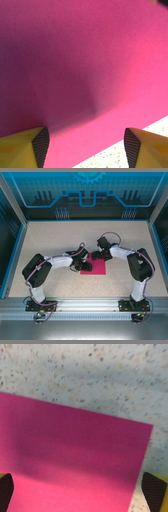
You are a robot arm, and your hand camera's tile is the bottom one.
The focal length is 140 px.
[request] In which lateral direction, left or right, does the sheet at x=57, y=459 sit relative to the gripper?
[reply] left
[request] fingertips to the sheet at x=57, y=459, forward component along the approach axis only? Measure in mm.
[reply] 16
